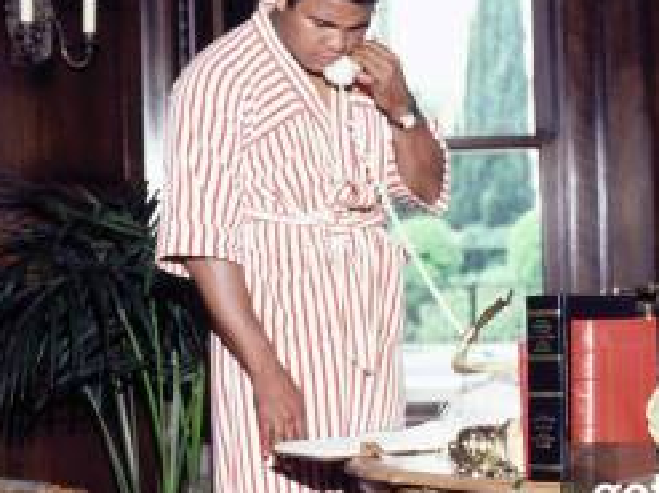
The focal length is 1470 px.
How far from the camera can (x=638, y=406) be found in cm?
219

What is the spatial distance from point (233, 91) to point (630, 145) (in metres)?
1.77

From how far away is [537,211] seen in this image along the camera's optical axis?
4426mm

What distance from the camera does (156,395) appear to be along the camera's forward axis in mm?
3776

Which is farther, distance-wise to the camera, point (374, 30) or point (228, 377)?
point (374, 30)

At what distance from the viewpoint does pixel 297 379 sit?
2.89 m

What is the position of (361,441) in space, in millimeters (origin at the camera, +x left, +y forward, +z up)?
(-57, 2581, -345)

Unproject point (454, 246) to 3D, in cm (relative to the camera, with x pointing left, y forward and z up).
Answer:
(-57, 663, 0)

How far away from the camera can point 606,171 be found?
14.0 feet

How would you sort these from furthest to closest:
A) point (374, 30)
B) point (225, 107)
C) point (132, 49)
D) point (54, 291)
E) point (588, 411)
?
point (374, 30)
point (132, 49)
point (54, 291)
point (225, 107)
point (588, 411)

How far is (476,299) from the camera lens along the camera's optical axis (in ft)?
21.2

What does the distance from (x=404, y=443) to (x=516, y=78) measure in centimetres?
223

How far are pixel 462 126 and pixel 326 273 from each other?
67.7 inches

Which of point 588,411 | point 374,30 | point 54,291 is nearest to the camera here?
point 588,411

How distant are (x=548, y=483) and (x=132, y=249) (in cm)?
180

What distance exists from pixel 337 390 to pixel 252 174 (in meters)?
0.46

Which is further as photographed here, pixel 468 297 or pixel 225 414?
pixel 468 297

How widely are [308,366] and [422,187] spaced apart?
464 millimetres

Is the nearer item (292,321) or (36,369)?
(292,321)

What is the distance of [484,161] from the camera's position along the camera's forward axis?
608 centimetres

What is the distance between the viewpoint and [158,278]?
3680mm

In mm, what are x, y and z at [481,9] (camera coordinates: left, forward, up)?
(-476, 4601, 739)

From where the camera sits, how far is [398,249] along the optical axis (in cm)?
304
